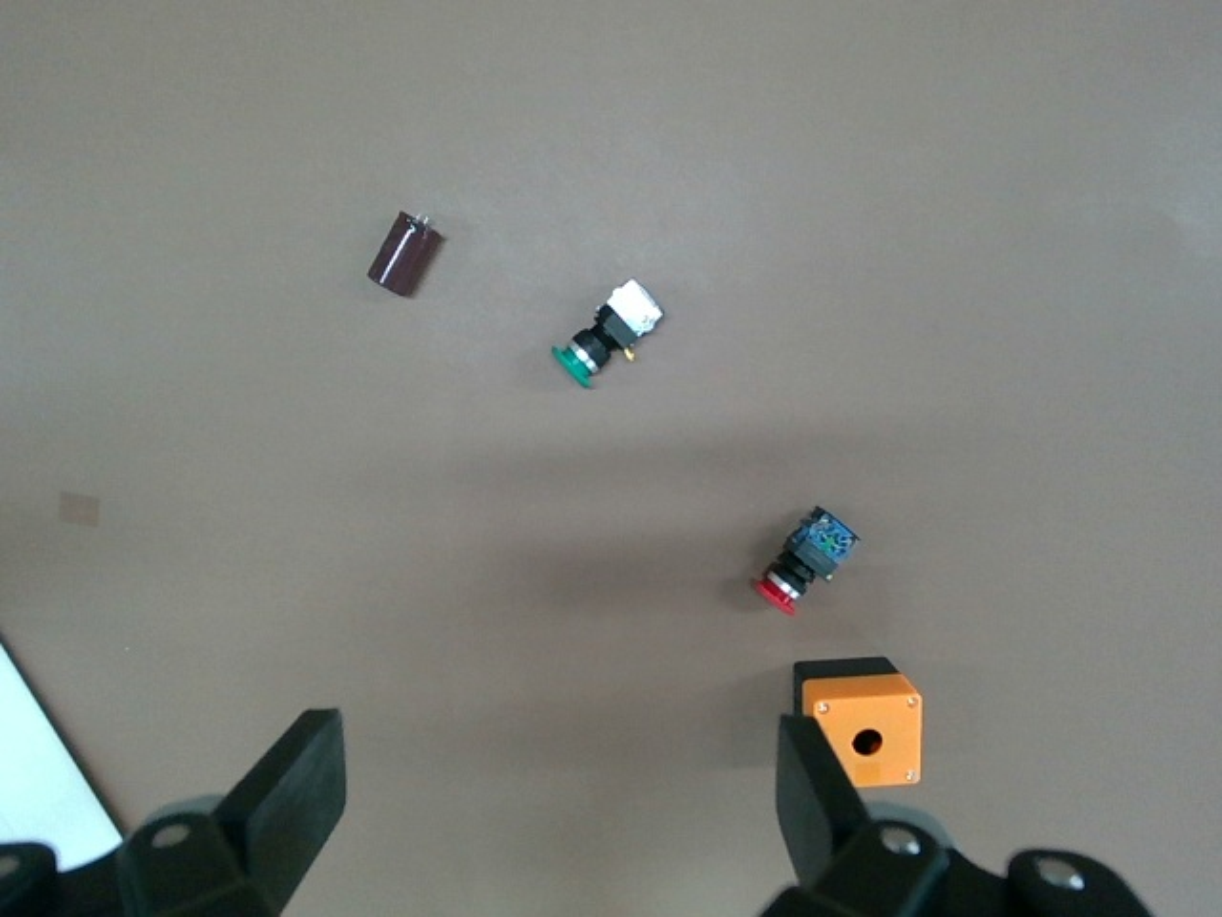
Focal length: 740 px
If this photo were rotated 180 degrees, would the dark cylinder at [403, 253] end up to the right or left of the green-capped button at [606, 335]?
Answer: Right.
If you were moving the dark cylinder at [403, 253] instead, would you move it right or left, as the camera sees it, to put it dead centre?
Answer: Right.
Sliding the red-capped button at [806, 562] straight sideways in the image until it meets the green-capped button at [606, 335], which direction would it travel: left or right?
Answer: Left.
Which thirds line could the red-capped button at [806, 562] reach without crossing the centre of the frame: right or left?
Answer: Right.
